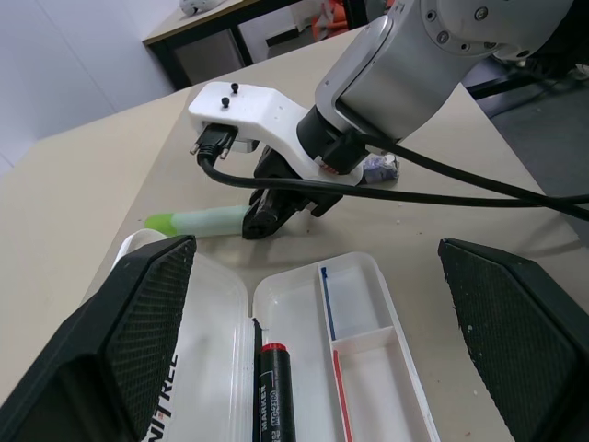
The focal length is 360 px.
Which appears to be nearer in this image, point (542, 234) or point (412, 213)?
point (542, 234)

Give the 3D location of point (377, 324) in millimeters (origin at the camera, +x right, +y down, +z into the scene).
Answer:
(52, 63, 219)

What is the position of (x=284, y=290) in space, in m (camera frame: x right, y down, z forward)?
(-0.006, 0.049, 0.259)

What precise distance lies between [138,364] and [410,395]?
163 millimetres

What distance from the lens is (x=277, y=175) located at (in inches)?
9.97

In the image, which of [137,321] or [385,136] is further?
[385,136]

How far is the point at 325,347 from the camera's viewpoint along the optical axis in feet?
0.72

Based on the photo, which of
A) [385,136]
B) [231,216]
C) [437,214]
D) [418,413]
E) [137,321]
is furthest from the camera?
[231,216]

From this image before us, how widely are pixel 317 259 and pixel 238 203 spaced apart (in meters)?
0.12

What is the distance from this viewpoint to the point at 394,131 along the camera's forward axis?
0.21 meters

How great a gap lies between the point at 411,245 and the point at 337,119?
10.3 cm

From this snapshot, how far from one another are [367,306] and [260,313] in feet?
0.24

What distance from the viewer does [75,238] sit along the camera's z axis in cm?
43.3

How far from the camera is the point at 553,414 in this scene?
0.06 meters

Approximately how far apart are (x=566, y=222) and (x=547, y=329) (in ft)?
0.69

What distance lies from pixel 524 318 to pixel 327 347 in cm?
16.6

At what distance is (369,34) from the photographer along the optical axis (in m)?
0.20

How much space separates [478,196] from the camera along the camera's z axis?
0.859ft

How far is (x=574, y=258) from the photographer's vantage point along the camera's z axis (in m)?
0.21

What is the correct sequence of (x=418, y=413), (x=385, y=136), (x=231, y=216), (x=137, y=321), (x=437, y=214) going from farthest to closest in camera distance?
(x=231, y=216), (x=437, y=214), (x=385, y=136), (x=418, y=413), (x=137, y=321)

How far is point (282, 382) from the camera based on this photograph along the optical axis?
0.645ft

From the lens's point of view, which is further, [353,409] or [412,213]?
[412,213]

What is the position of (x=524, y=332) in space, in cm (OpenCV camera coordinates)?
(4.3, 2.1, 6.6)
